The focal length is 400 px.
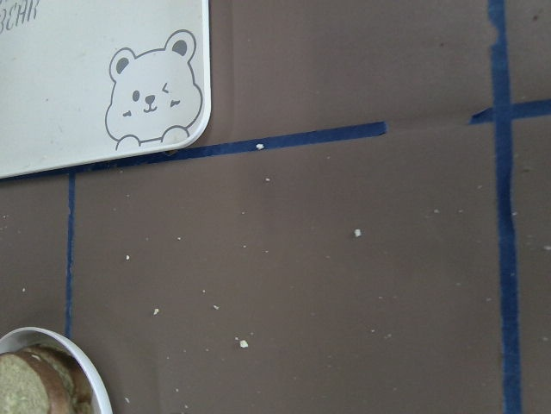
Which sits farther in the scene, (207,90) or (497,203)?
(207,90)

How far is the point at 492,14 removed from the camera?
0.856ft

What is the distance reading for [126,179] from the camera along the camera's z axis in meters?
0.389

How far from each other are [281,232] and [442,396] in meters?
0.158

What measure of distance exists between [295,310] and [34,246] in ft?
1.039

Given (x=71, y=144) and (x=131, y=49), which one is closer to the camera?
(x=131, y=49)

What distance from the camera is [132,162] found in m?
0.387

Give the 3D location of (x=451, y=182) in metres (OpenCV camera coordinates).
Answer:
(0.117, -0.015, 0.265)

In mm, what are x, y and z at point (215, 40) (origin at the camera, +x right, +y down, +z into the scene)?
(-54, -147, 353)

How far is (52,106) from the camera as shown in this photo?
438mm

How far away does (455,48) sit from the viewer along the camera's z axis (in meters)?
0.269

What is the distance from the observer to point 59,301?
1.374 feet

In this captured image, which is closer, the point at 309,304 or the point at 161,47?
the point at 309,304

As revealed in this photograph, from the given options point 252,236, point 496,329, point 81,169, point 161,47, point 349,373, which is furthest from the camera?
point 81,169

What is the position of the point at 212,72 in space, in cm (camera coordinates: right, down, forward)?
(-5.7, -11.8, 35.3)

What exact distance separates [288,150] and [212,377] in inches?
7.85

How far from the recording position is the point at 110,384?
0.381 m

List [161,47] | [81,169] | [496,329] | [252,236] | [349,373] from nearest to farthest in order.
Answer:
1. [496,329]
2. [349,373]
3. [252,236]
4. [161,47]
5. [81,169]

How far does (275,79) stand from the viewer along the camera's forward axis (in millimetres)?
326

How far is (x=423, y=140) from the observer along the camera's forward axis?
0.274 meters

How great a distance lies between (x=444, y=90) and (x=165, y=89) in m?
0.241

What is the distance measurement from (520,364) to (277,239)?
18.0 cm

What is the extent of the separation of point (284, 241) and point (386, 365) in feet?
0.375
